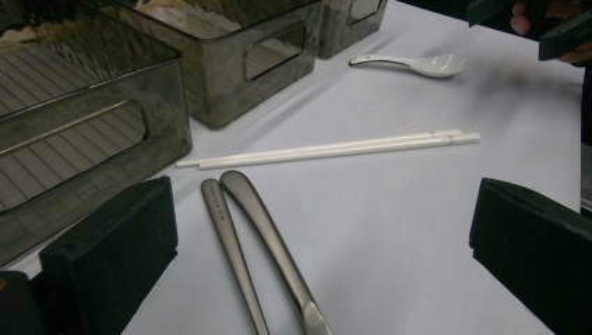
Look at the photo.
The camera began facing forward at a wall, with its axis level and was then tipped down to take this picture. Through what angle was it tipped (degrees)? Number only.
47
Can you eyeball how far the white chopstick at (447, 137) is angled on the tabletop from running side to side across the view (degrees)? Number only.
13
